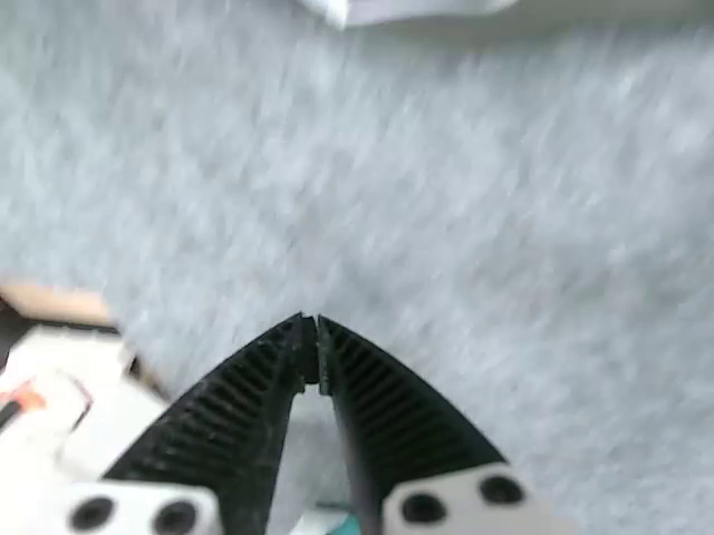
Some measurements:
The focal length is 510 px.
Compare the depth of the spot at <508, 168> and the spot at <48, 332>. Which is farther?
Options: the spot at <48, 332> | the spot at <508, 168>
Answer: the spot at <48, 332>
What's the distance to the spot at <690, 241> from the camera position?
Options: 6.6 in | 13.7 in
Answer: 6.6 in
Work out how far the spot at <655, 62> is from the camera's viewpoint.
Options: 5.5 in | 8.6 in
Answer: 5.5 in
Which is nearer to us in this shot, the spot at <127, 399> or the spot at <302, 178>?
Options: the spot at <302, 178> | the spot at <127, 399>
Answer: the spot at <302, 178>
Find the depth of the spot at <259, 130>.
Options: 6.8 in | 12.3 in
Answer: 6.8 in
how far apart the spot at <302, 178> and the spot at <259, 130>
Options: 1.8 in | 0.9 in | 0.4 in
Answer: 0.9 in
